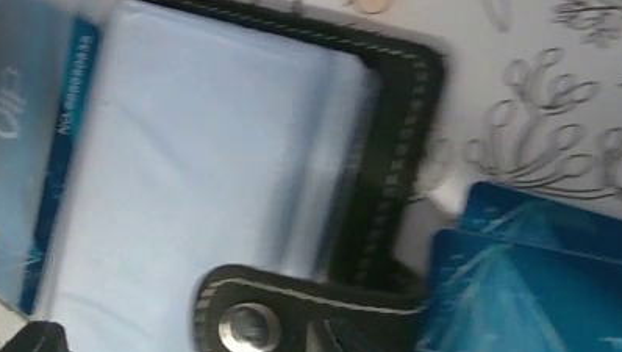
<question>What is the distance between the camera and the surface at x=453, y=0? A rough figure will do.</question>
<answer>132 mm, roughly.</answer>
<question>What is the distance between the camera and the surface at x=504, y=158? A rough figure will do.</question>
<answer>I'd say 131 mm.</answer>
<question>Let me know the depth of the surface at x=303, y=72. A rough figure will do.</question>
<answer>Its depth is about 135 mm.</answer>
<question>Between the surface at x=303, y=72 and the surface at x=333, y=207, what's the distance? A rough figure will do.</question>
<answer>27 mm</answer>
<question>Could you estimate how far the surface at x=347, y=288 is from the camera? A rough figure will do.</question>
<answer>Close to 126 mm.</answer>
